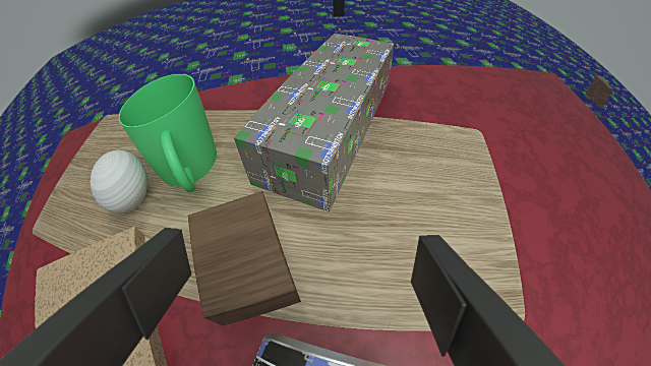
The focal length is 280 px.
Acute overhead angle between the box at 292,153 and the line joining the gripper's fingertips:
68°
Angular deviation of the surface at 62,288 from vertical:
90°
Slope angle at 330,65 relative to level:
0°
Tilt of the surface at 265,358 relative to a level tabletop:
50°
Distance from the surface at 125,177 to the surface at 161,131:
6 cm
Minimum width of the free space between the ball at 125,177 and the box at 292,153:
11 cm
